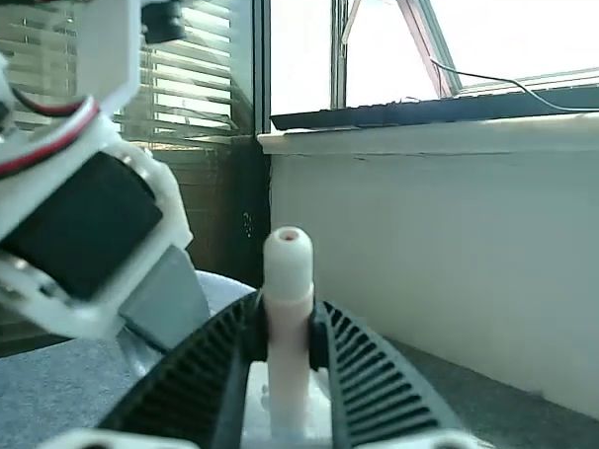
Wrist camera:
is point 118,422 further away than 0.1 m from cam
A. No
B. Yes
A.
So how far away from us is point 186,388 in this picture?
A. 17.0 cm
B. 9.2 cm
B.
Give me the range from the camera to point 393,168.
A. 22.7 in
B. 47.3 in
A.
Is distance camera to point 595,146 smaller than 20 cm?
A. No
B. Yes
A.
